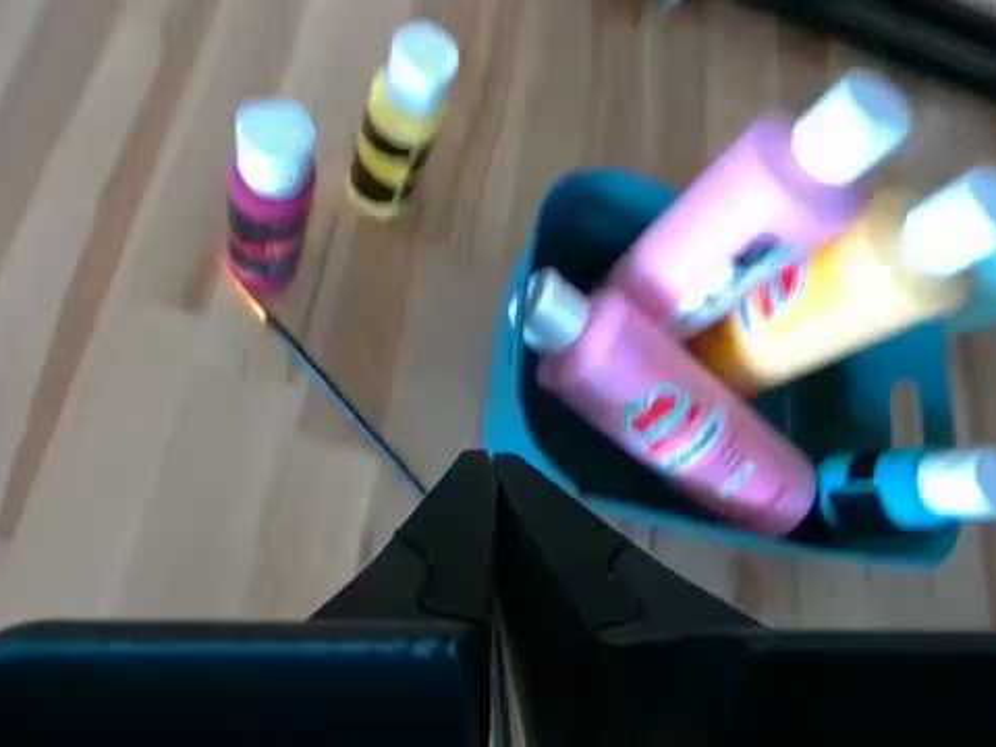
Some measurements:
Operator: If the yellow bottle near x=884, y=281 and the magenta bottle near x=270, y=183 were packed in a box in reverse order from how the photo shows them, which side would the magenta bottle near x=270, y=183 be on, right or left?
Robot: right
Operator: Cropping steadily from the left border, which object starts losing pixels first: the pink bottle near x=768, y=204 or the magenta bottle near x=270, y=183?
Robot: the magenta bottle
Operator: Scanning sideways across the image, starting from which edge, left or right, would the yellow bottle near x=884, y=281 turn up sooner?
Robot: right
